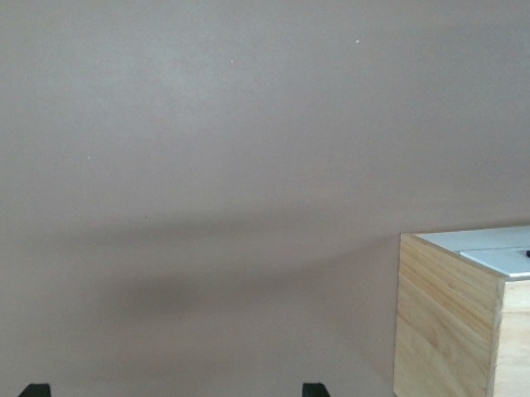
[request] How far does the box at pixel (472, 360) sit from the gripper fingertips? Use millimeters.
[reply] 431 mm
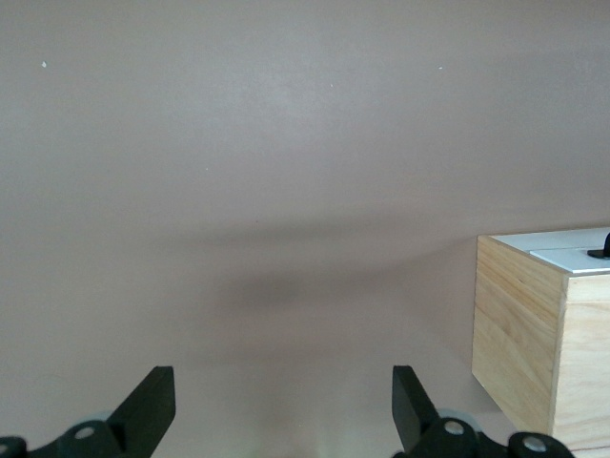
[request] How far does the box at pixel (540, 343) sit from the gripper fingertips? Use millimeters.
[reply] 431 mm
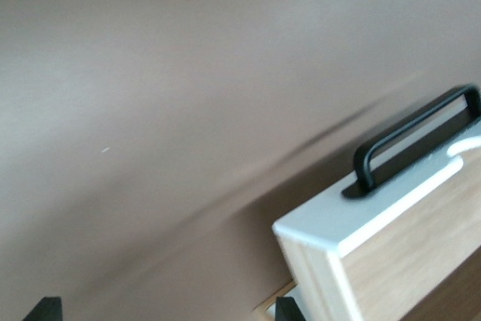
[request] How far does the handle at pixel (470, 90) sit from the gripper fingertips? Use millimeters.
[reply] 387 mm
